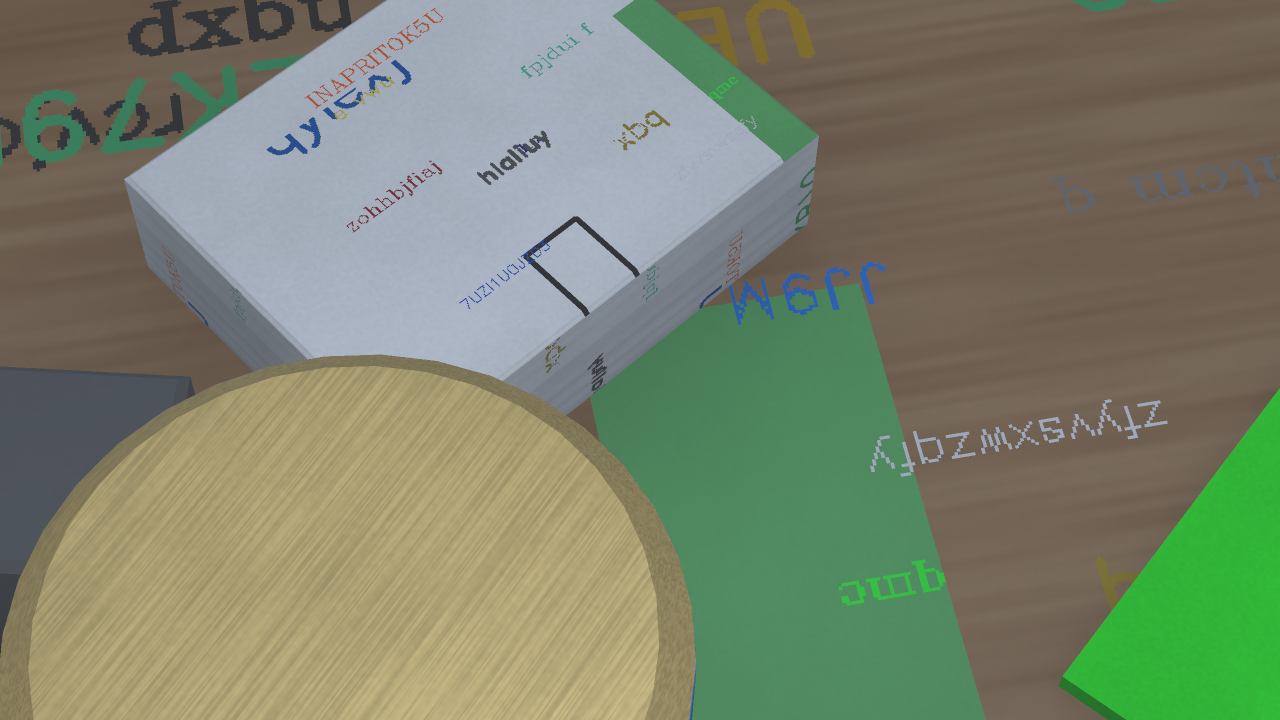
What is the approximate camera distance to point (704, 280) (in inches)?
15.81

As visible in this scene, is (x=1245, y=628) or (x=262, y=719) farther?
(x=1245, y=628)

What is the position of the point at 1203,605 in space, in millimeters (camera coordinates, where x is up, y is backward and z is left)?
(-38, -378, -87)

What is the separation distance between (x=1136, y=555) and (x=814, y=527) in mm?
51

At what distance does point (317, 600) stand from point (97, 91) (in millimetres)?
198

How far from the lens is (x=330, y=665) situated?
25.4cm

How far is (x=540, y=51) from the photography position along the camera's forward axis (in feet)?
1.32

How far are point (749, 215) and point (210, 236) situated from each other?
0.09m

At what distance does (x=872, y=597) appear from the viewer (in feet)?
1.25

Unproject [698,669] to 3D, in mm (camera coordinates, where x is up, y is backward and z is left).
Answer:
(-48, -374, -9)

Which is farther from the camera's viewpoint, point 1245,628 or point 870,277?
point 870,277

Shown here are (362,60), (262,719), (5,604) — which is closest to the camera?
(262,719)

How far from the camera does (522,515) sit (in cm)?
26.4

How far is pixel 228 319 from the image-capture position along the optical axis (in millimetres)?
393

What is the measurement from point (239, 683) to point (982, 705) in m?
0.15

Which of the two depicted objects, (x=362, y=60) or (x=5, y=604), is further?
(x=362, y=60)

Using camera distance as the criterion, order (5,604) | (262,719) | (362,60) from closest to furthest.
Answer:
(262,719), (5,604), (362,60)

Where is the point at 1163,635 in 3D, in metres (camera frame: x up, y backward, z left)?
(-0.042, -0.375, -0.081)

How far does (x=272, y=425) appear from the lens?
269 millimetres

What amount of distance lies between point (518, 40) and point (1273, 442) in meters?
0.14

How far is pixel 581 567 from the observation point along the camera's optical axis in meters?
0.26

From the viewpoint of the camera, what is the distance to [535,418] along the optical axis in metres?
0.27
